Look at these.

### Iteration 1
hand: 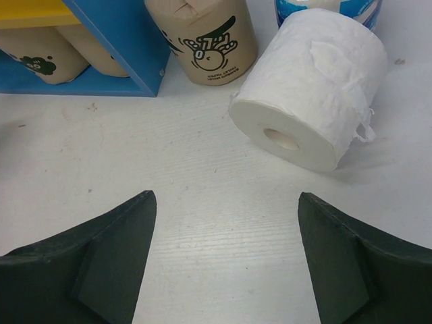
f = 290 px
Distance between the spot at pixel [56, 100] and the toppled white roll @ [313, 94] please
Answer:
401 mm
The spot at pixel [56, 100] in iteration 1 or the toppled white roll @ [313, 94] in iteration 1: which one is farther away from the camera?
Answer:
The spot at pixel [56, 100] in iteration 1

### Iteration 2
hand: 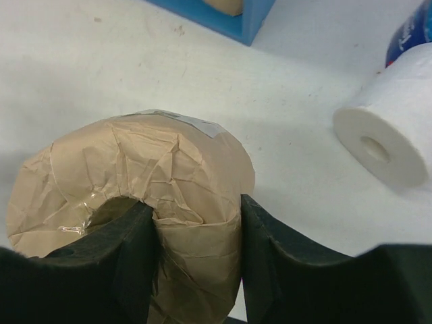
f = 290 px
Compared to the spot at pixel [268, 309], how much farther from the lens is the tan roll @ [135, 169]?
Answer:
40 mm
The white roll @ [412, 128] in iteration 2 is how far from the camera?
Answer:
259 mm
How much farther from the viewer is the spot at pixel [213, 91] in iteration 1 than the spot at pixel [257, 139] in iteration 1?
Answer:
72 mm
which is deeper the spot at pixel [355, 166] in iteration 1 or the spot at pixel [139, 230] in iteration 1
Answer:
The spot at pixel [355, 166] in iteration 1
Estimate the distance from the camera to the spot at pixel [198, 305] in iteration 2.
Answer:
122 mm
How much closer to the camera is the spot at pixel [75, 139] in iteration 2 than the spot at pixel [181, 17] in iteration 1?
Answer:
159 mm
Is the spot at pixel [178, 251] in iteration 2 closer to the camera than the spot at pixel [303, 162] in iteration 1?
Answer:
Yes
